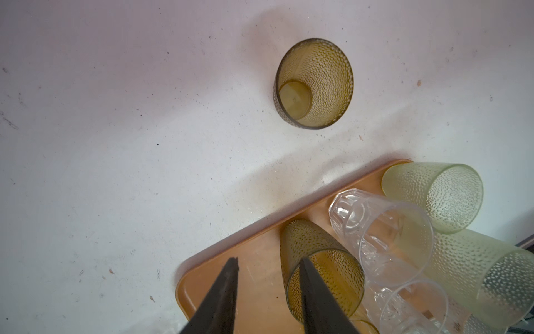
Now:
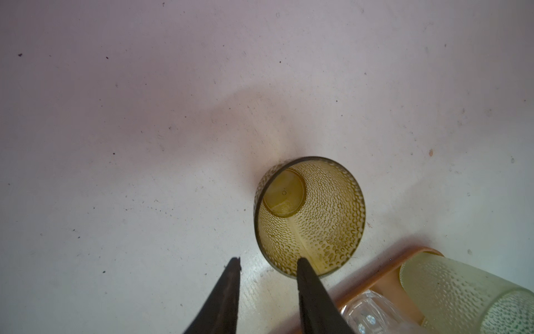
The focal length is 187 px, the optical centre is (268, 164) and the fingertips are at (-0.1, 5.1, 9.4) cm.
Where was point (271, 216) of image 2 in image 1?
[284, 115]
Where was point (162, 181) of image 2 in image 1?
[202, 79]
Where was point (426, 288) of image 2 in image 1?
[400, 180]
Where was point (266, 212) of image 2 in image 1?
[281, 112]
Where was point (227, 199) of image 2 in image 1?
[250, 101]
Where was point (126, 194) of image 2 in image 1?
[175, 86]
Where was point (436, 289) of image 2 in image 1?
[406, 176]
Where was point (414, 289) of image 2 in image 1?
[390, 188]
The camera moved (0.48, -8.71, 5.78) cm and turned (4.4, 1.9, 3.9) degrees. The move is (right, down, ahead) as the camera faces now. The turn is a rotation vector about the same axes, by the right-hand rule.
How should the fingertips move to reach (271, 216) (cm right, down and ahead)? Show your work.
In image 1: (284, 115)
Lens distortion: small, but non-square pixels can throw off triangulation
Estimated depth ≈ 18.5 cm
Right of the camera ≈ 0.3 cm
Down from the camera ≈ 4.8 cm
From the fingertips = (right, down, depth) − fingertips = (0.3, 4.8, 18.5) − (-0.1, 5.1, 9.4) = (0.4, -0.3, 9.1) cm
Between the fingers? no
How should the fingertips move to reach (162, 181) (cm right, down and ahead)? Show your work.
In image 1: (202, 79)
Lens distortion: small, but non-square pixels can throw off triangulation
Estimated depth ≈ 17.3 cm
Right of the camera = (x − centre x) × depth ÷ focal length = (162 − 268) × 17.3 ÷ 187 = -9.8 cm
Down from the camera = (y − centre y) × depth ÷ focal length = (181 − 164) × 17.3 ÷ 187 = 1.6 cm
From the fingertips = (right, down, depth) − fingertips = (-9.8, 1.6, 17.3) − (-0.1, 5.1, 9.4) = (-9.7, -3.5, 7.9) cm
Between the fingers? no
